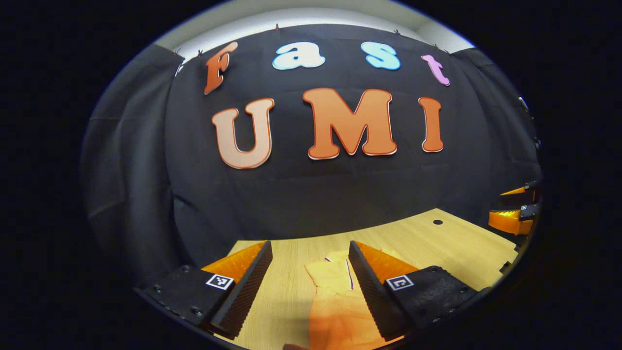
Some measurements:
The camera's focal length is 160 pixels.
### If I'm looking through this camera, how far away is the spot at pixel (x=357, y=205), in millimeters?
658mm

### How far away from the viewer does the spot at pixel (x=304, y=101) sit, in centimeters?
55.3cm

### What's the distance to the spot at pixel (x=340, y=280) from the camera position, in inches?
14.7in

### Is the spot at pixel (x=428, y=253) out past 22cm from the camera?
yep

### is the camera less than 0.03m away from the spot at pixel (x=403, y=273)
nope

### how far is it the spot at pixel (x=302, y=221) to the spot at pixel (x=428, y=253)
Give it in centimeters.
55.2cm

